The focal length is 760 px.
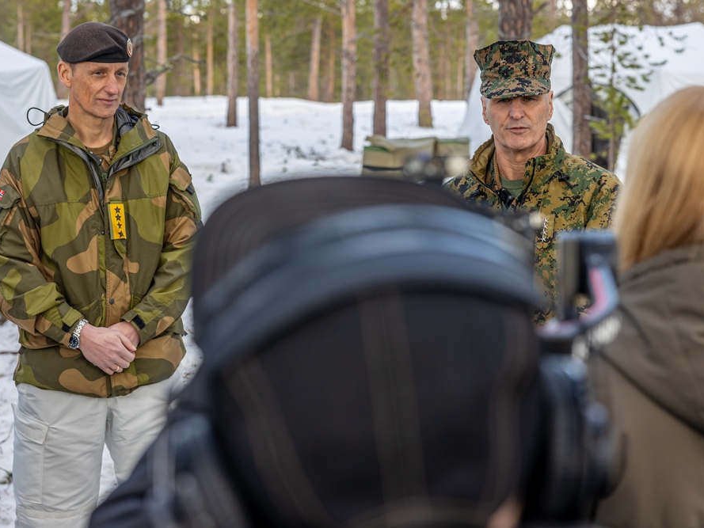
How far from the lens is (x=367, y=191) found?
37.7 inches

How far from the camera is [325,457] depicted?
2.63ft

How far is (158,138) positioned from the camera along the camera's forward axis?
3.10m

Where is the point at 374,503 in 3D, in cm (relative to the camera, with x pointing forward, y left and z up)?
(80, -2, -25)

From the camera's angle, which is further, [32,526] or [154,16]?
[154,16]

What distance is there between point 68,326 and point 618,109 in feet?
22.1

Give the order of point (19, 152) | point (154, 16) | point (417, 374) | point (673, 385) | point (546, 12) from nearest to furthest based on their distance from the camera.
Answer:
point (417, 374)
point (673, 385)
point (19, 152)
point (546, 12)
point (154, 16)

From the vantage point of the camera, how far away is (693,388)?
49.4 inches

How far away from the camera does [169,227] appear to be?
10.4 ft

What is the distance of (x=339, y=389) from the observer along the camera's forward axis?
0.79 m

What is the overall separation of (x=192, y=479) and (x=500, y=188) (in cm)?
241

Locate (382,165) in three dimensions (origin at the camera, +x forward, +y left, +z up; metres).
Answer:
(1.59, -0.06, 0.21)

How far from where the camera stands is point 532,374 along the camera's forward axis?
86 centimetres

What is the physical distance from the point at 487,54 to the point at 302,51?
144 ft

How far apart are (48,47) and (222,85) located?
1295cm

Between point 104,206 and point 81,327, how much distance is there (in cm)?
48

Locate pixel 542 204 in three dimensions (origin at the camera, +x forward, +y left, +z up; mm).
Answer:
(2962, -744, 231)

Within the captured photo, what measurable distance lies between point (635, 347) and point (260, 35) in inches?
1582

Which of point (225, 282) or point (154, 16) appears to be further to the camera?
point (154, 16)

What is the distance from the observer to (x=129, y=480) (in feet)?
3.55

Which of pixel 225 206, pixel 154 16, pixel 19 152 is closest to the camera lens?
pixel 225 206

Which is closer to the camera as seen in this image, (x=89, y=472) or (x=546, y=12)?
(x=89, y=472)

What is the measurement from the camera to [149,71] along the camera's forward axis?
9.44 metres
